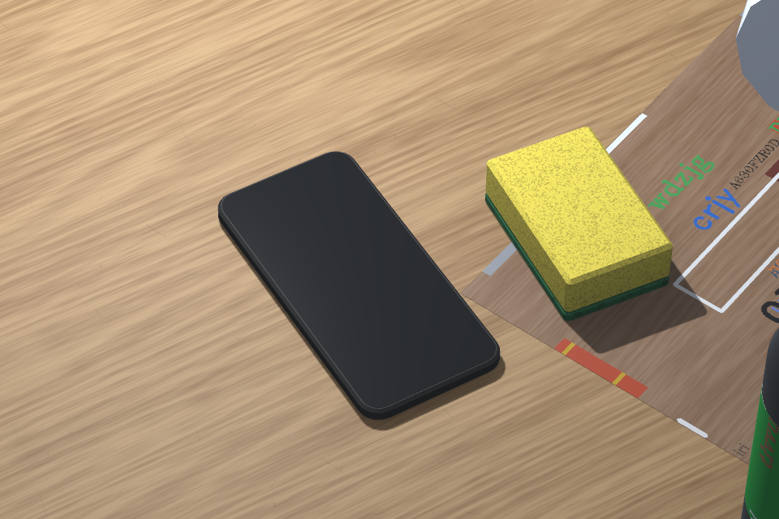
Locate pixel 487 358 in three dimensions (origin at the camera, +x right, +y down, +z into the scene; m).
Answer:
(0.046, 0.046, 1.498)

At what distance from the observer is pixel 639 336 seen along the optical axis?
151.7cm

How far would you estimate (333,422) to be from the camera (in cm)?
148.2

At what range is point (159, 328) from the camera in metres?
1.518

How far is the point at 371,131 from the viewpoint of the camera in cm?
160.3

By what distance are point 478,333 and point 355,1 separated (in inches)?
9.42

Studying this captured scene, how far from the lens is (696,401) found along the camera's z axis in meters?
1.492

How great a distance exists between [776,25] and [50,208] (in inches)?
14.43

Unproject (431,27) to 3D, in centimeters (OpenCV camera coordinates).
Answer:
(2.2, -12.1, 165.2)

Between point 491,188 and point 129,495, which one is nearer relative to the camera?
point 129,495

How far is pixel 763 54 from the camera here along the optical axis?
1503mm

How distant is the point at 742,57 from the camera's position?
150.8 centimetres

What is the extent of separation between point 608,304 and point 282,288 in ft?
0.513

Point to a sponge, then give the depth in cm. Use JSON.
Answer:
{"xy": [578, 223], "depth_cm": 152.4}

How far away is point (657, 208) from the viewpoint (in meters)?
1.571

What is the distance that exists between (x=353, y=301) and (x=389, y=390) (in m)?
0.057

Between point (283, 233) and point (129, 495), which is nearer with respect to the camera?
point (129, 495)
